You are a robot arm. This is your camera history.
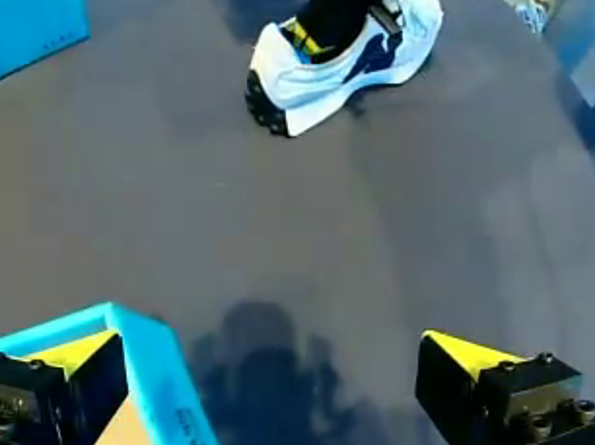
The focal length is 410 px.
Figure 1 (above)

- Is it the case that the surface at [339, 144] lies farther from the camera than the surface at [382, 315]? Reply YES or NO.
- YES
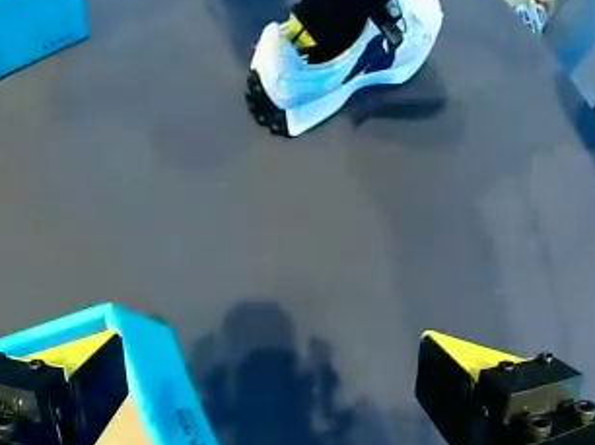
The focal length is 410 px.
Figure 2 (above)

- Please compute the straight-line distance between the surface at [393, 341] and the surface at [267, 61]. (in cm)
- 29.1cm
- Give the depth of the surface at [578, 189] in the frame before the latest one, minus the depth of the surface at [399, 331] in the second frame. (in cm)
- 6.2cm
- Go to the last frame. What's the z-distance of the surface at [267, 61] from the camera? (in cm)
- 36.2cm
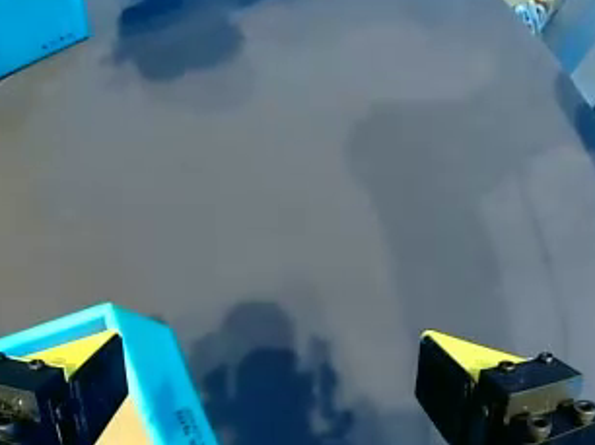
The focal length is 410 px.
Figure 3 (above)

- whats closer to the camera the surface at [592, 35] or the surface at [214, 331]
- The surface at [214, 331]
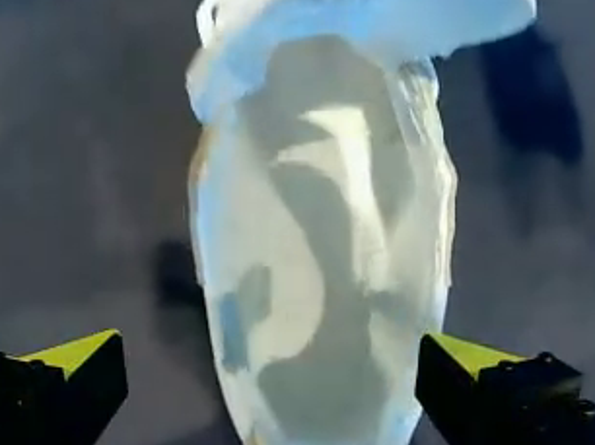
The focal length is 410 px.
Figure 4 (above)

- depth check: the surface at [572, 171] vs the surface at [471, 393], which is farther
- The surface at [572, 171]
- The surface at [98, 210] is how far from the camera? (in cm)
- 21.9cm
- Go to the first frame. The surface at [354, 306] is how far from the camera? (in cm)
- 38.6cm
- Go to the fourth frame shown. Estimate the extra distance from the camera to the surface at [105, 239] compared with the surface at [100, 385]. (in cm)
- 13.0cm
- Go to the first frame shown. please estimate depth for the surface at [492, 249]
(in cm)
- 41.1cm
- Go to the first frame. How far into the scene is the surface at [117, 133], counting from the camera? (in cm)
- 43.3cm
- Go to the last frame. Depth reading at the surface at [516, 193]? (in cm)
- 23.2cm
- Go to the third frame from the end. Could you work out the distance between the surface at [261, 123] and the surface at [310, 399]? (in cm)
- 29.1cm
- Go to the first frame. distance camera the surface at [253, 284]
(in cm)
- 38.8cm
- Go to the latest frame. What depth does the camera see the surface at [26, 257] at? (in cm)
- 21.6cm
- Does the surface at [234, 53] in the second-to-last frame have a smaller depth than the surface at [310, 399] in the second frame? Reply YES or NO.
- NO
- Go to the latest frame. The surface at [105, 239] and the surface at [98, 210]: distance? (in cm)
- 1.8cm
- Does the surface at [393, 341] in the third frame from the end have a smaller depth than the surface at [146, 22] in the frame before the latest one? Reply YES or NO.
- YES
